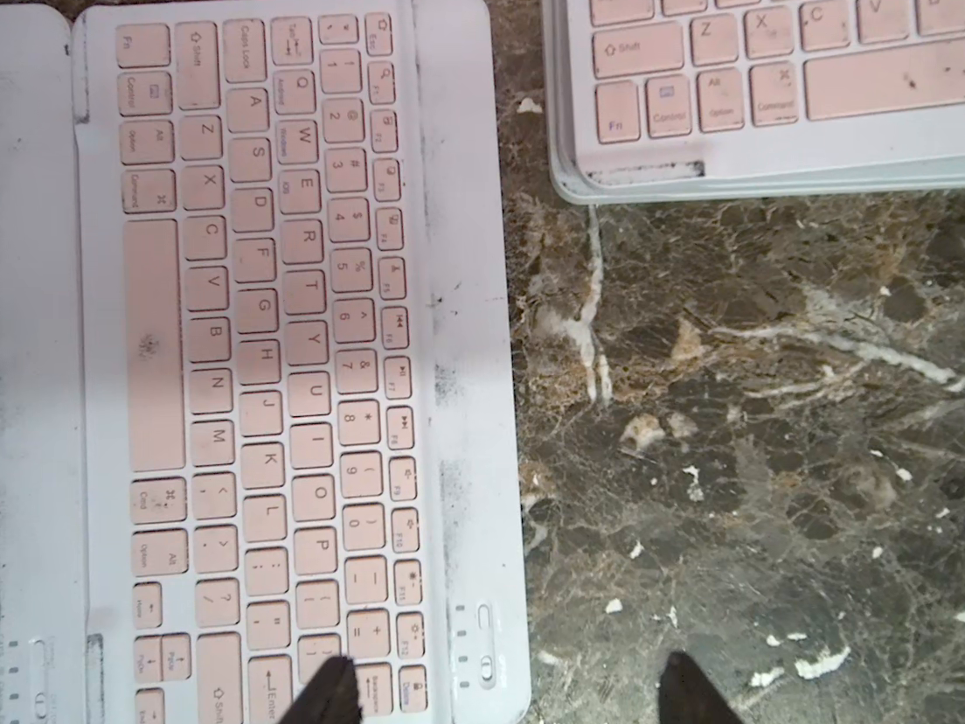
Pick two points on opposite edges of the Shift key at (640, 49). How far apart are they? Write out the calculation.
Real size ~ 3.2 cm
Edge pixels: (594, 56), (682, 44)
Size in pixels = sqrt((682 - 594)**2 + (56 - 44)**2) = 89 px
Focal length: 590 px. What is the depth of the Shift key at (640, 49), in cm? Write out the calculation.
Depth = focal length * real size / size in pixels = 590 * 3.2 / 89 = 21.2 cm
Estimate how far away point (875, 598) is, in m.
0.217
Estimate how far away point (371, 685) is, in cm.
20.2
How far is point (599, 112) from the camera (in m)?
0.207
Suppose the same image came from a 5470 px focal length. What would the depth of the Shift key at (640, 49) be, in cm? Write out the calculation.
Depth = focal length * real size / size in pixels = 5470 * 3.2 / 89 = 196.7 cm
